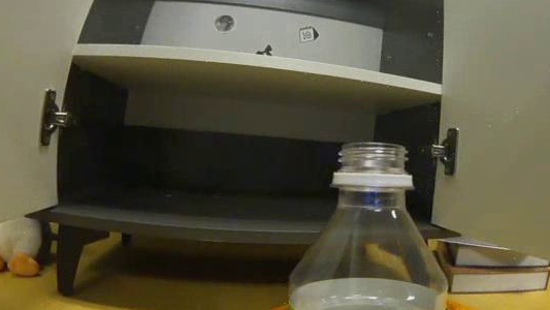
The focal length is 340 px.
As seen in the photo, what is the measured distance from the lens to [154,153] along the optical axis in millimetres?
590

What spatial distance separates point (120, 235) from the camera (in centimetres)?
66.6

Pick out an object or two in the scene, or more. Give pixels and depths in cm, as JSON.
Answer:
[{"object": "open cabinet", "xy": [266, 62], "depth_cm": 35.2}]

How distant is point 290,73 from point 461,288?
443 mm

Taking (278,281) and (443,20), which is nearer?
(443,20)

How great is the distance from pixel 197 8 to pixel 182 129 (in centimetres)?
26.8

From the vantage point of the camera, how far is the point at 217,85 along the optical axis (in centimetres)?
47.2

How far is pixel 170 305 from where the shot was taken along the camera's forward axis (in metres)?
0.409

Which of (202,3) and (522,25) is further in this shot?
(202,3)

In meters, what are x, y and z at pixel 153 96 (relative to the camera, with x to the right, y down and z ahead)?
(-0.231, -0.118, 0.581)

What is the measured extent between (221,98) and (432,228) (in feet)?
1.395

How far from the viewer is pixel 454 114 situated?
1.179 ft

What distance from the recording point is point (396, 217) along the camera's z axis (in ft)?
0.347

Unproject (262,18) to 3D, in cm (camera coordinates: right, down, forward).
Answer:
(-4.1, -30.1, 61.1)

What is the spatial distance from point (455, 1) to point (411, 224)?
0.410 metres

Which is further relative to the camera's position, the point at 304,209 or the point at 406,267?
the point at 304,209

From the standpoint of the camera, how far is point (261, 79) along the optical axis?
0.411 metres

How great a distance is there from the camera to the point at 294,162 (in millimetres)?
621
